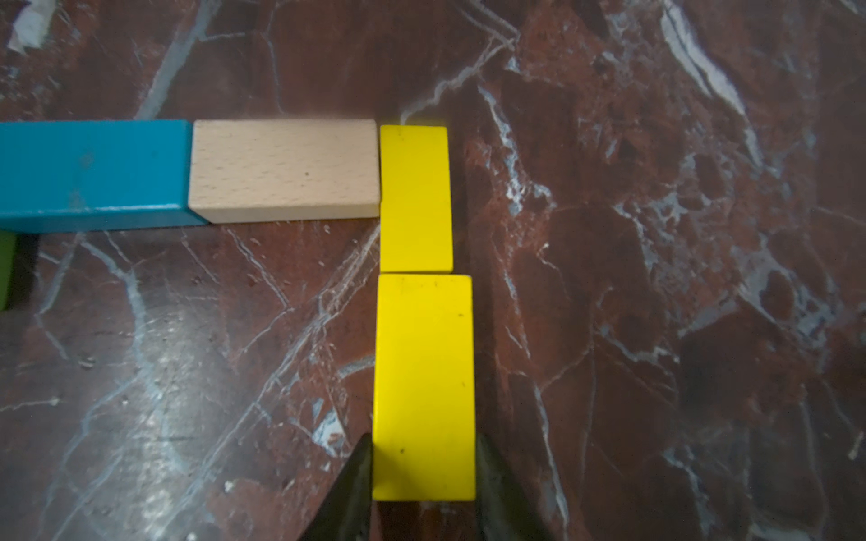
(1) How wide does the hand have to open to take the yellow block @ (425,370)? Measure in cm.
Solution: 3.0
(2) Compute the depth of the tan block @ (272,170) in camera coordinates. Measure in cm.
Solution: 9.9
